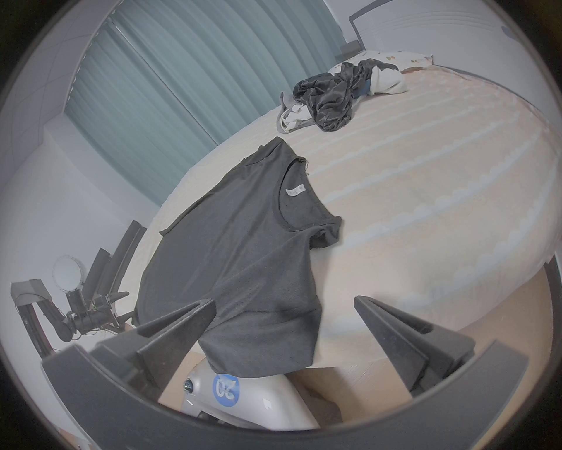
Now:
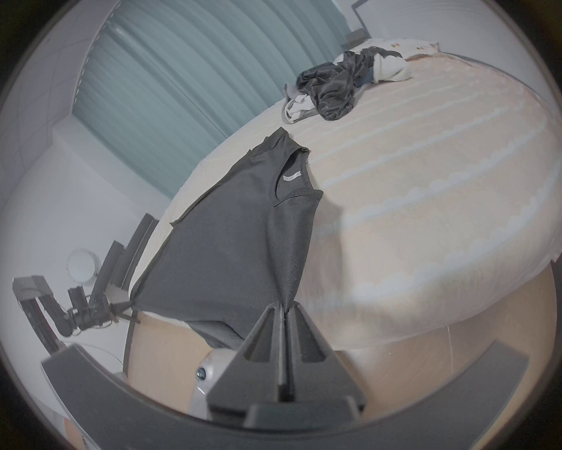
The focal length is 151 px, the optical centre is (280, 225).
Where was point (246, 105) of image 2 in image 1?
[238, 112]
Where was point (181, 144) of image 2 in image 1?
[171, 150]
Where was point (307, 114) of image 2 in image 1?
[304, 124]
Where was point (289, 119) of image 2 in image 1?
[284, 129]
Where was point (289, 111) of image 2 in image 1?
[284, 120]
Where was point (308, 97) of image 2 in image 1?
[305, 106]
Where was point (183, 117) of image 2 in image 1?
[174, 122]
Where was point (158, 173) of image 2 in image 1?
[147, 179]
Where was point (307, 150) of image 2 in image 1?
[304, 160]
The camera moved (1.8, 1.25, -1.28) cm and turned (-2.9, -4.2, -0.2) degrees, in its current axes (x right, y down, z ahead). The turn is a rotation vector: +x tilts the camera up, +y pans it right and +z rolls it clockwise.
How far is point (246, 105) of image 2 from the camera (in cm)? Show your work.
Same point in image 1: (238, 112)
Lens distortion: too large to triangulate
Depth by eye ≈ 129.3 cm
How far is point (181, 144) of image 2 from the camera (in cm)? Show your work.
Same point in image 1: (171, 150)
Lens distortion: too large to triangulate
Depth by eye ≈ 157.7 cm
